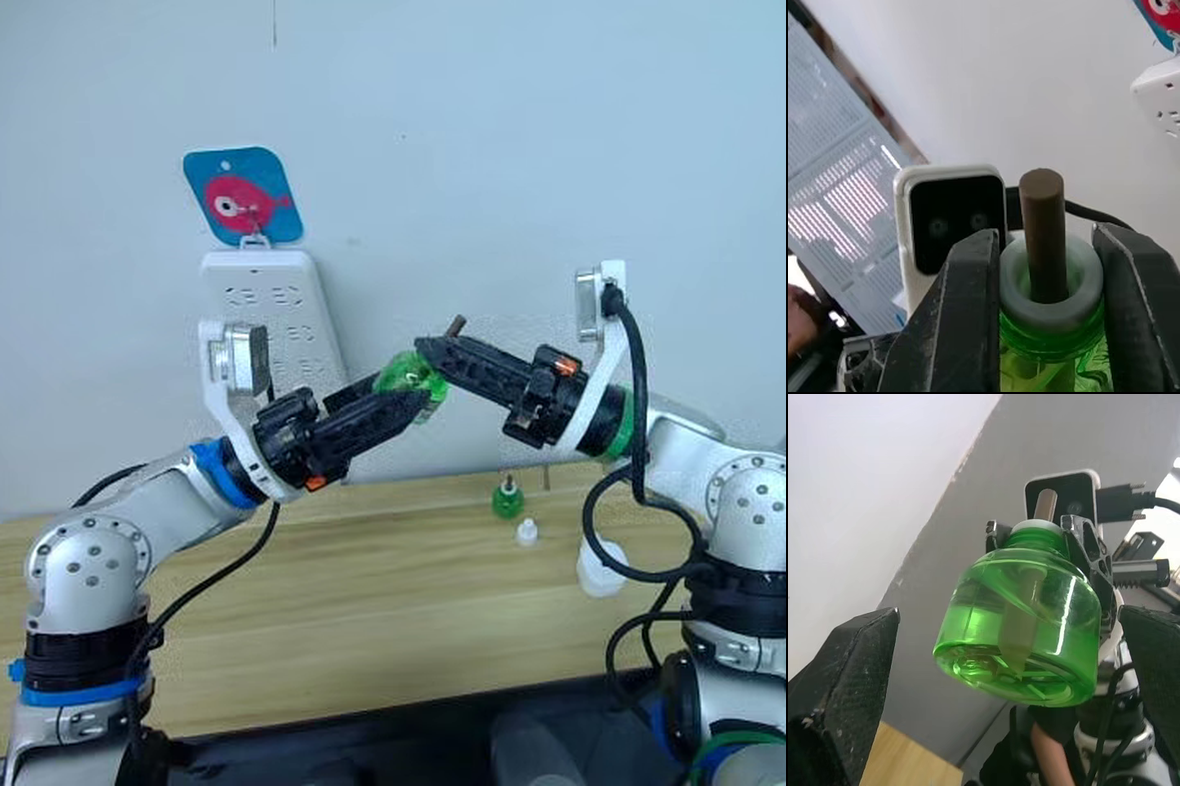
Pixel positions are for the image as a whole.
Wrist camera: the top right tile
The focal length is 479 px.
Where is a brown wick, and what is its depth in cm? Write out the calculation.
Pixel: (1044, 233)
Edge pixels: (1039, 169), (1048, 303)
Span in the image = √((1048 - 1039)² + (303 - 169)²) = 134 px
Physical span ≈ 2.5 cm
Distance from the camera = focal length · physical span / span in the image = 479 · 2.5 / 134 = 8.9 cm
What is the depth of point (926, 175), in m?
0.196
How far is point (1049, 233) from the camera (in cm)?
8.2
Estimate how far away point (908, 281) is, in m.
0.202
